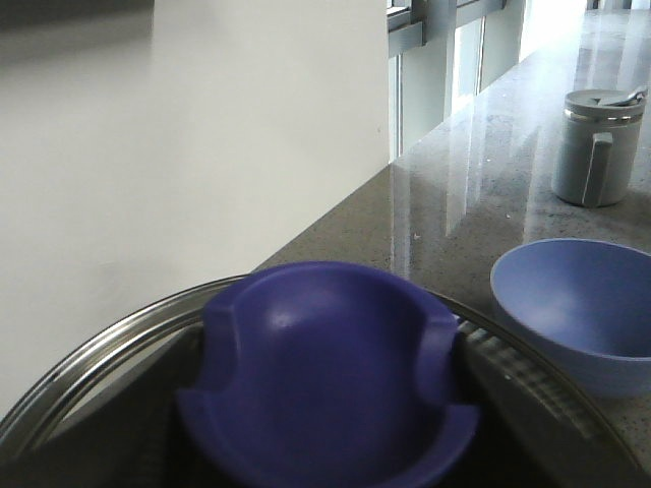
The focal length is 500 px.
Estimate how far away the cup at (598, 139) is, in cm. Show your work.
Physical span ~ 14.6 cm
Edges: (588, 207), (607, 89)
Apparent span = sqrt((607 - 588)**2 + (207 - 89)**2) = 120 px
Depth = focal length * physical span / apparent span = 500 * 14.6 / 120 = 60.8 cm
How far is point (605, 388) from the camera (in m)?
0.337
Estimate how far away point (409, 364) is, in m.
0.099
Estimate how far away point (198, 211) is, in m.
0.459
